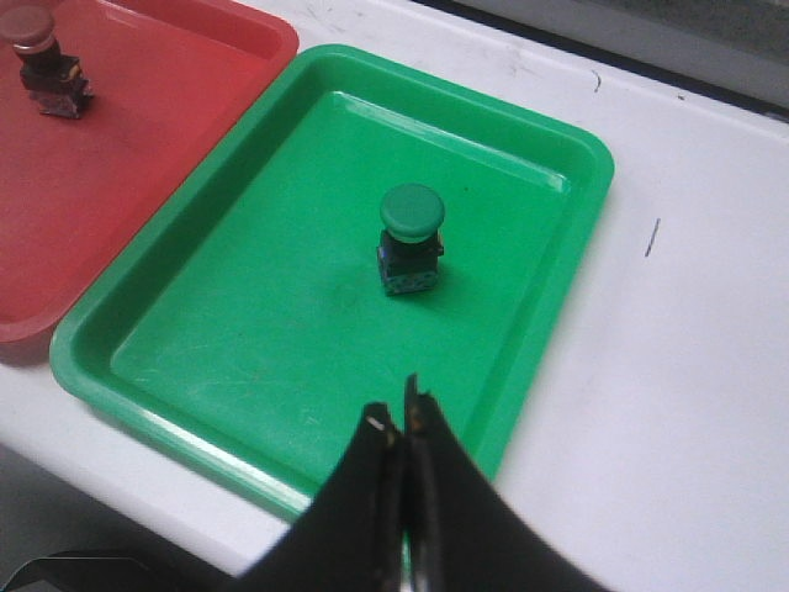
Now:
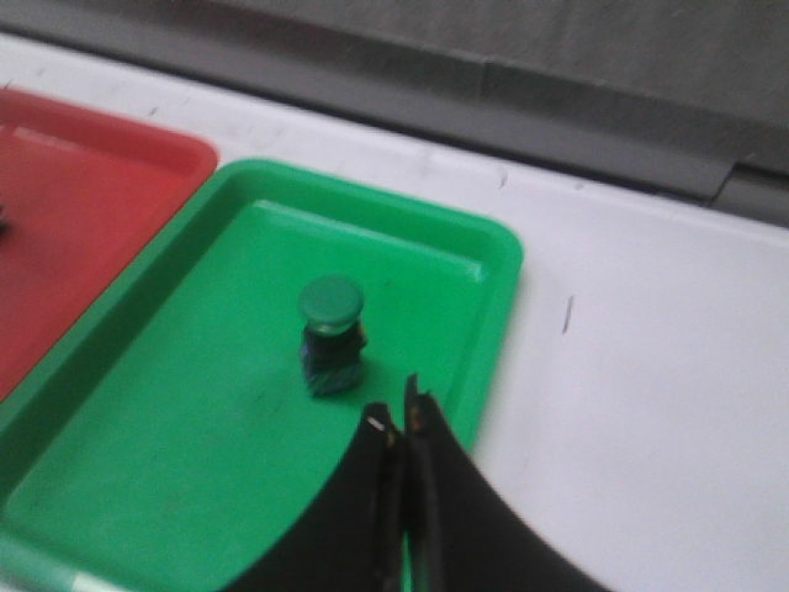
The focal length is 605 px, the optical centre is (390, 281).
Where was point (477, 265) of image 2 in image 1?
[562, 177]
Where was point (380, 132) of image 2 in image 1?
[470, 20]
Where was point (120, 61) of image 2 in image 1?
out of view
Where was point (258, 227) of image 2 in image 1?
[339, 117]
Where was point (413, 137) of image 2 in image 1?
[504, 28]
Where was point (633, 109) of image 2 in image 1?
[755, 15]
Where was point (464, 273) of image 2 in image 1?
[547, 184]
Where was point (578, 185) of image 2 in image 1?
[680, 95]
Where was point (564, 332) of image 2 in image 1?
[646, 254]
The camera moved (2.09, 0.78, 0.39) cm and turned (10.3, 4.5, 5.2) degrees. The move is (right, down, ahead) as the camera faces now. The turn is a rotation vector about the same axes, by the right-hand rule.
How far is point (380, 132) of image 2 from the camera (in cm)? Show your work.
Match in image 1: (470, 20)
Lens distortion: small
With the camera's turn undone = (470, 20) rotated by (-10.3, -4.5, -5.2) degrees = (401, 138)
Disparity in x = 401 − 380 = 21 px
Pixels from centre = 401 − 390 = 11 px
Depth = (focal length × move right − pixels from centre × move ahead) / disparity = (605 × 2.09 − 11 × 0.39) / 21 = (1264.45 − 4.29) / 21 = 1260.16 / 21 = 60.0 cm
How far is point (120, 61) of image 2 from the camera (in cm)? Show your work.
Match in image 1: out of view, so can't triangulate
Depth ≈ 67.6 cm
